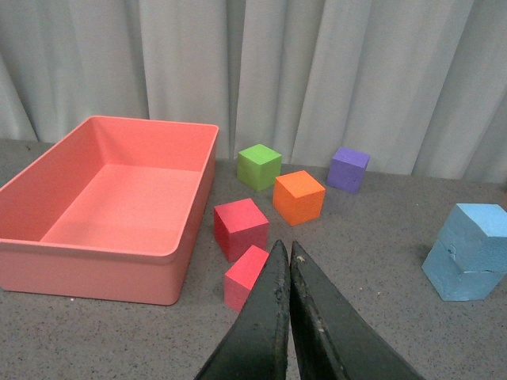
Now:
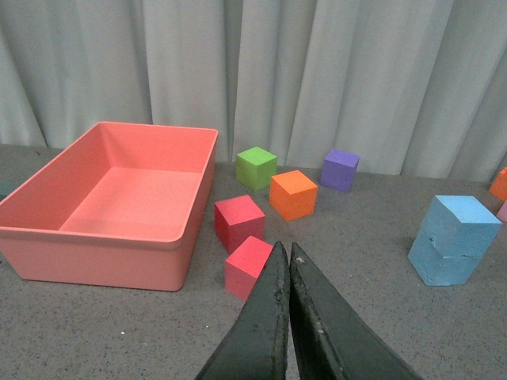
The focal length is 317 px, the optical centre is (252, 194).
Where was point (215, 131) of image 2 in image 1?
[216, 127]
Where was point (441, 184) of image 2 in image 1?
[455, 185]
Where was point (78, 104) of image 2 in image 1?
[70, 96]
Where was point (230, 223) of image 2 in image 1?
[230, 230]
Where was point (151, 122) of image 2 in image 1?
[148, 116]
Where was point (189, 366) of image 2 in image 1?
out of view
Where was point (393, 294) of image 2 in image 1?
[407, 310]
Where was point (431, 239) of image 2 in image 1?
[450, 251]
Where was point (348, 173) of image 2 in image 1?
[358, 174]
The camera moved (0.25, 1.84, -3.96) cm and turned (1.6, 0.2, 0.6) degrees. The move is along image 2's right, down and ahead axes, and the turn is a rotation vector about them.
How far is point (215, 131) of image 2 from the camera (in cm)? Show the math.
In image 1: (216, 127)
Lens distortion: small
With the camera's turn undone = (216, 127) rotated by (-1.6, -0.2, -0.6) degrees = (214, 137)
Disparity in y = 137 − 131 = 6 px, too small to triangulate
Depth ≈ 62.8 cm
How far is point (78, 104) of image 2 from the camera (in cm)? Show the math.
In image 1: (70, 96)
Lens distortion: small
With the camera's turn undone = (70, 96) rotated by (-1.6, -0.2, -0.6) degrees = (69, 107)
Disparity in x = 69 − 78 = -9 px, too small to triangulate
Depth ≈ 71.0 cm
